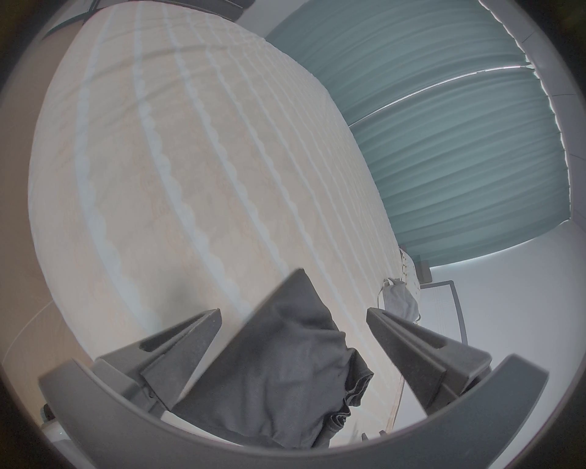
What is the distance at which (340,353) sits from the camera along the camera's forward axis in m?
0.21

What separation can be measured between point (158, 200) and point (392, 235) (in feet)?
4.31

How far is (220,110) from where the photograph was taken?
0.617 ft

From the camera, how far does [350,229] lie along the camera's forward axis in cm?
42.7

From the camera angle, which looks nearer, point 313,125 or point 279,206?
point 279,206

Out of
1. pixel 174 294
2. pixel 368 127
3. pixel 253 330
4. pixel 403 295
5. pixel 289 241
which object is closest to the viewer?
pixel 174 294

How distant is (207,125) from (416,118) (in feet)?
5.50

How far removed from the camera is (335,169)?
458 millimetres

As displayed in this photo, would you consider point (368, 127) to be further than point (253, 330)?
Yes

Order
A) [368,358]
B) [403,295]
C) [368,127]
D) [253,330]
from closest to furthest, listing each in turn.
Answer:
[253,330] < [368,358] < [403,295] < [368,127]

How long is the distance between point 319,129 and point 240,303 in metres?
0.55

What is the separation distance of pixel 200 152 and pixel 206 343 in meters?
0.19

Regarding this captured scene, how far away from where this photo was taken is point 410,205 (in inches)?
52.41

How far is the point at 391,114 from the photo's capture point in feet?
3.46

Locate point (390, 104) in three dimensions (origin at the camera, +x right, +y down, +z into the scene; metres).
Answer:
(0.872, -1.151, 1.012)

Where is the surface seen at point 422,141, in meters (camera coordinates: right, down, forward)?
(1.153, -0.821, 1.024)

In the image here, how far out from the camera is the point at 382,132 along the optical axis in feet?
3.87

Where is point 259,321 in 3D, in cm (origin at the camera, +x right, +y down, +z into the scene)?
(-3.3, 8.9, 14.9)

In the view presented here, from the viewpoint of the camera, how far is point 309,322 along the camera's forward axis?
188 millimetres

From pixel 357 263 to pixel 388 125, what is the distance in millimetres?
1462

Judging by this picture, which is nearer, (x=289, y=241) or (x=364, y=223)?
(x=289, y=241)

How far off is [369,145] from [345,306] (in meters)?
1.54

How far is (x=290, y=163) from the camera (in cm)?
28.4
